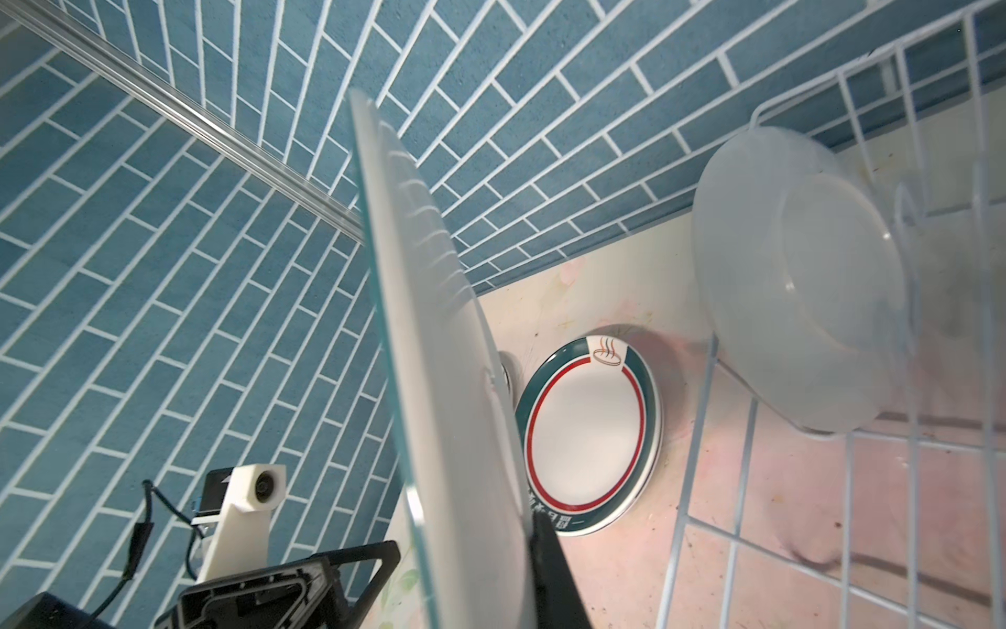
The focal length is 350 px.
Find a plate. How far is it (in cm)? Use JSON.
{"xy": [588, 409], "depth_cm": 40.2}
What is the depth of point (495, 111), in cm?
43.1
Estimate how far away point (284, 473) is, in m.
0.273
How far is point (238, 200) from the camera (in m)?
0.616
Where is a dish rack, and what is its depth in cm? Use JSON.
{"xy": [833, 88], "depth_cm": 31.7}
